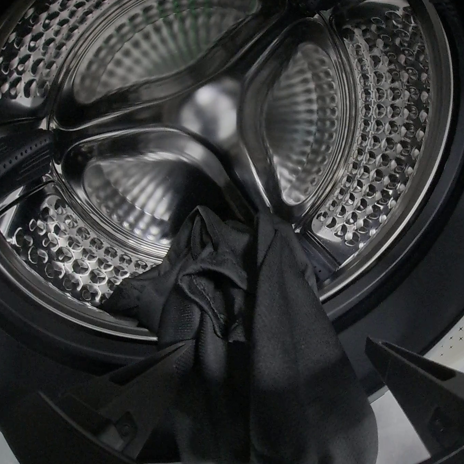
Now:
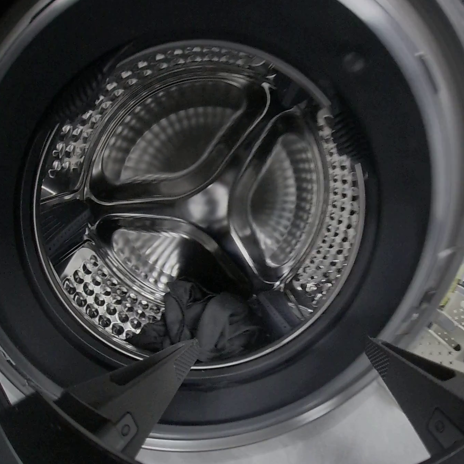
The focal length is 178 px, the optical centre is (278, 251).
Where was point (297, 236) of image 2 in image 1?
[318, 165]
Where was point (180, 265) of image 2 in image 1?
[171, 203]
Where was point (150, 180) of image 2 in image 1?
[131, 86]
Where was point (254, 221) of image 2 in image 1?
[268, 142]
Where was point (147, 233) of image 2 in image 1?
[128, 160]
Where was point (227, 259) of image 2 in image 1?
[235, 190]
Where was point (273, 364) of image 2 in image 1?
[333, 318]
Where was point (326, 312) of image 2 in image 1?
[407, 230]
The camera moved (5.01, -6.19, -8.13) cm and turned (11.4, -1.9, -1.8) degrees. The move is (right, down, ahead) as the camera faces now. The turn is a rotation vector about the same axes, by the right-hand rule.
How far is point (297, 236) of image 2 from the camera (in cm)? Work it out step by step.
Match in image 1: (318, 165)
Lens distortion: too large to triangulate
Depth ≈ 43.4 cm
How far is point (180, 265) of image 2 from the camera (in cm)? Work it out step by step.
Match in image 1: (171, 203)
Lens distortion: too large to triangulate
Depth ≈ 34.1 cm
